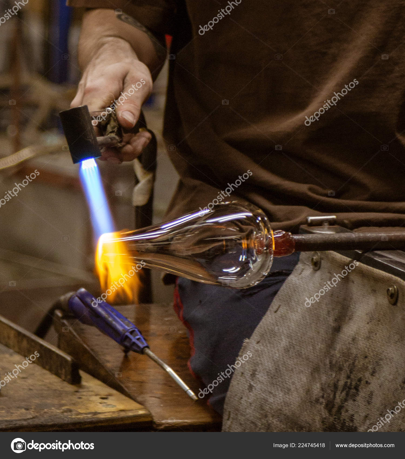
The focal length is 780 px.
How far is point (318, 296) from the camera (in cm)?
104.1
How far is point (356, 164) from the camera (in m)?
1.173
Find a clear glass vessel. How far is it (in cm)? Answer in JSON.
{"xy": [203, 246], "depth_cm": 95.4}
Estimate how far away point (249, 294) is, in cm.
110.8
